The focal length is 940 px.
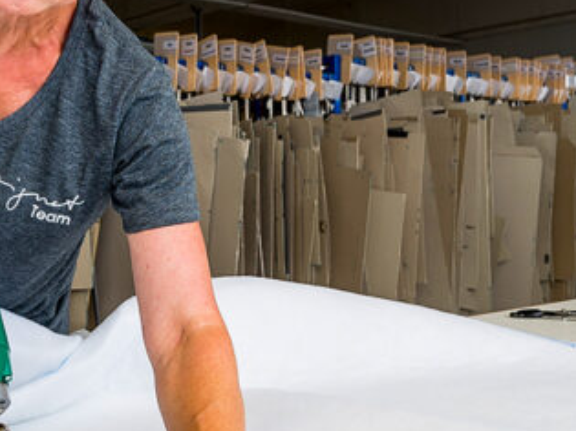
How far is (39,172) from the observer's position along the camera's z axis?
113 centimetres

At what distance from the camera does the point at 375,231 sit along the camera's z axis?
11.4ft

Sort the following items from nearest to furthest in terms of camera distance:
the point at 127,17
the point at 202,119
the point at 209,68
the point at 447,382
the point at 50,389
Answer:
the point at 50,389
the point at 447,382
the point at 202,119
the point at 209,68
the point at 127,17

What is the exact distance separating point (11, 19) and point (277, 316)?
0.46 m

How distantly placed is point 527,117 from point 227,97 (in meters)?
1.55

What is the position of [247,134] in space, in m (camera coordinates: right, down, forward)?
(-0.16, -0.31, 3.51)

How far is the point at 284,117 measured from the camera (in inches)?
142

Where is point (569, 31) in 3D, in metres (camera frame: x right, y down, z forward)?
(2.58, -1.71, 8.90)

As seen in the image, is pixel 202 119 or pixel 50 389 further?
pixel 202 119

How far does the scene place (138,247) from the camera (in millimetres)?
1009

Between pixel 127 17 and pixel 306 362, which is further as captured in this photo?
pixel 127 17

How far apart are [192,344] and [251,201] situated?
2624 mm

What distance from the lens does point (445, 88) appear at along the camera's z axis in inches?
182

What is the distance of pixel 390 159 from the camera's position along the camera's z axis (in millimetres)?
3686

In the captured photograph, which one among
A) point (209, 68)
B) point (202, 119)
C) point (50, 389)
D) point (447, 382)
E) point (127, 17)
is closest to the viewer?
point (50, 389)

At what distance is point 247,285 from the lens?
1.15m

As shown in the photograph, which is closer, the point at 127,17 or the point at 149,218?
the point at 149,218

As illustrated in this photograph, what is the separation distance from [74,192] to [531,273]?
3.25m

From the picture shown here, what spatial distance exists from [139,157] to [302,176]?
2433mm

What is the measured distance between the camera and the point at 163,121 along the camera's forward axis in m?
1.10

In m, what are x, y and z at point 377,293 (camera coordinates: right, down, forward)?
(0.31, 0.27, 3.39)

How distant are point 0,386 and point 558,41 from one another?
889cm

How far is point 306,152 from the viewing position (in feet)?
11.4
